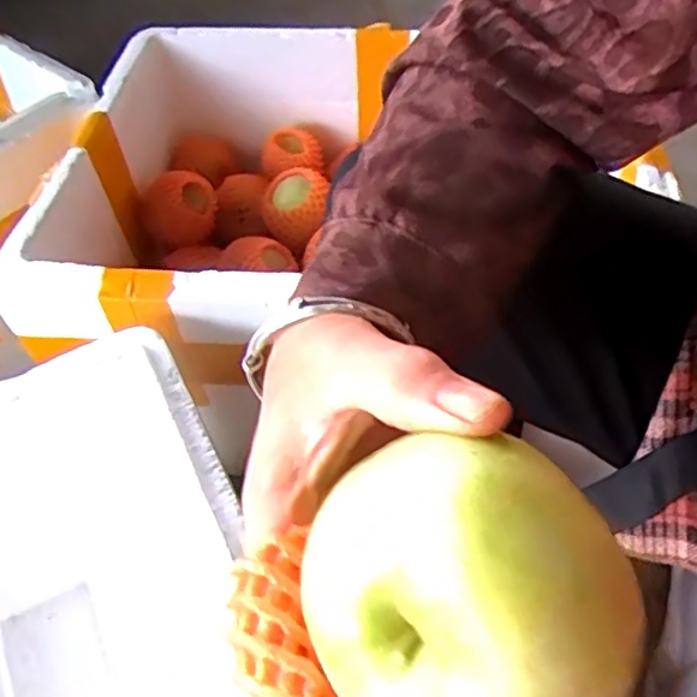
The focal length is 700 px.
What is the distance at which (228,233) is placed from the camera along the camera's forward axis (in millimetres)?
791

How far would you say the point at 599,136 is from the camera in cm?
31.1

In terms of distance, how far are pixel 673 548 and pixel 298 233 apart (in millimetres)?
494

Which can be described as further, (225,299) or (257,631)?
(225,299)

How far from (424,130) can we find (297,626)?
0.203m

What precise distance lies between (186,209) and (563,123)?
1.716 ft

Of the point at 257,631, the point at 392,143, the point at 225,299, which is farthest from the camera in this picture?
the point at 225,299

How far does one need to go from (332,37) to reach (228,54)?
0.128 metres

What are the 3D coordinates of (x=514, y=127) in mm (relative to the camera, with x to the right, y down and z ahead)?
(72, -95, 303)

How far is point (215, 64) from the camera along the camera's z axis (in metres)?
0.828

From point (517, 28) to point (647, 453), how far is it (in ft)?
0.788

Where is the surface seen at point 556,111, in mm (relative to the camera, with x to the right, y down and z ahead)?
(91, -103, 305)

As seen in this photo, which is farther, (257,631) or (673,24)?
(673,24)

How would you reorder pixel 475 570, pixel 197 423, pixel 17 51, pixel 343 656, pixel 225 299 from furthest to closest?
pixel 17 51
pixel 225 299
pixel 197 423
pixel 343 656
pixel 475 570

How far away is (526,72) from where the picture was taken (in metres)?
0.306

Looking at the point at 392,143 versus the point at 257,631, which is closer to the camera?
the point at 257,631

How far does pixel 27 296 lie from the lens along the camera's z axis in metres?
0.577

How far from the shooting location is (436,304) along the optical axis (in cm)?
28.4

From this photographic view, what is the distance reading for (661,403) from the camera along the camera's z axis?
392mm

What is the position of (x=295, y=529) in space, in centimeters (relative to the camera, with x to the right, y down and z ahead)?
(-1.5, 5.1, 19.8)

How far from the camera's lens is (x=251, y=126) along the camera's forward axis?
2.824 feet

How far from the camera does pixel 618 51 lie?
288mm

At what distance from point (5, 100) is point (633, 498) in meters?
0.760
